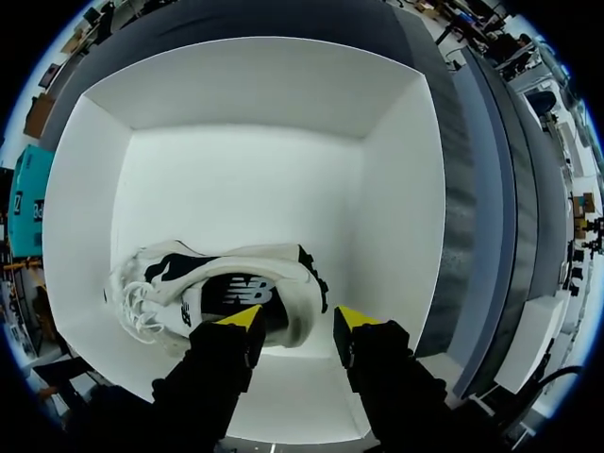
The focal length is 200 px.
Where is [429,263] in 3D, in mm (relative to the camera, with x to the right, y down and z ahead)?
(77, 19, 99)

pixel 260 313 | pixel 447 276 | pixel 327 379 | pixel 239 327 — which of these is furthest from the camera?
pixel 447 276

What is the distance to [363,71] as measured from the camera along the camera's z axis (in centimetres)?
11.2

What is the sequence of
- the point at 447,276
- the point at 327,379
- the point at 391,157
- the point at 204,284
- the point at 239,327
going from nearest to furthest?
1. the point at 239,327
2. the point at 204,284
3. the point at 391,157
4. the point at 327,379
5. the point at 447,276

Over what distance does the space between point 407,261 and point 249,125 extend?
0.235 metres

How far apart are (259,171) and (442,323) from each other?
371 millimetres

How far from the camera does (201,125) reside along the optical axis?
0.223 m

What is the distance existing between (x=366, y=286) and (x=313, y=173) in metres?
0.142

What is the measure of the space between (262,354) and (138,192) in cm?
28.7

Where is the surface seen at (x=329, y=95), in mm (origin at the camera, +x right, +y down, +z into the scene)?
(28, -128, 155)

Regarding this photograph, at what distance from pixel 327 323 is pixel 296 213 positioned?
0.142m

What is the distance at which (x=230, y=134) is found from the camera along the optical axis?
22.6cm

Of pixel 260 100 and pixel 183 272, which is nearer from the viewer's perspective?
pixel 183 272

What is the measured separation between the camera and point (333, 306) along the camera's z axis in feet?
0.757

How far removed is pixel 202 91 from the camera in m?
0.151

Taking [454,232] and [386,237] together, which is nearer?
[386,237]

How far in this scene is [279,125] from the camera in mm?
225

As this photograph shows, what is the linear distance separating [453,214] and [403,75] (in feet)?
0.796

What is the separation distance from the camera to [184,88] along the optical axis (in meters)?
0.141

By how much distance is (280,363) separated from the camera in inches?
8.28

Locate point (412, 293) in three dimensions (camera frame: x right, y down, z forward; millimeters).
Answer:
(72, 40, 109)

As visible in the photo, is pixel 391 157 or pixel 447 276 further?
pixel 447 276

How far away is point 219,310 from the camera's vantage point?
0.598 feet
